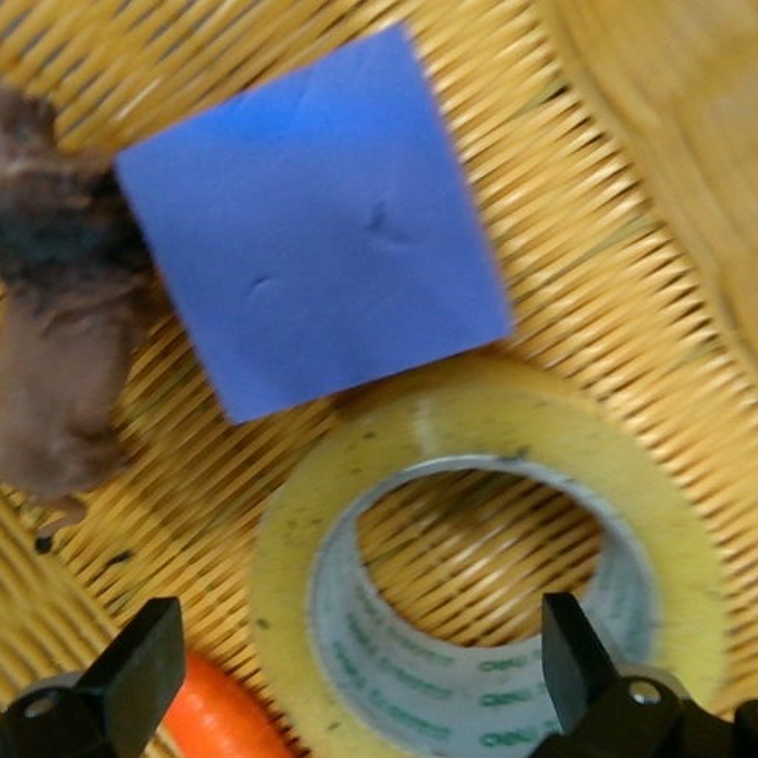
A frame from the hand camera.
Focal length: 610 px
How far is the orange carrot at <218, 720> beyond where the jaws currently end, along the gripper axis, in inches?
0.7 inches.
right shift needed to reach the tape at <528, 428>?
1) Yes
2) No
1
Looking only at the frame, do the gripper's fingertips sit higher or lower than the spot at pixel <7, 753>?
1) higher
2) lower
1
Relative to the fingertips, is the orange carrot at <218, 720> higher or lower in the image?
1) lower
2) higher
1
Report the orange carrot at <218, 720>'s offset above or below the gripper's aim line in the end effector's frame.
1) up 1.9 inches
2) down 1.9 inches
2
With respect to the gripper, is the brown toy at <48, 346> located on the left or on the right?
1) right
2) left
2
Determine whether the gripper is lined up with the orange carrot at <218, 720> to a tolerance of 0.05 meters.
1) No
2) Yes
1
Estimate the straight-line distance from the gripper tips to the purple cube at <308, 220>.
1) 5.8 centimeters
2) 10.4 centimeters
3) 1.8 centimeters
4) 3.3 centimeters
2
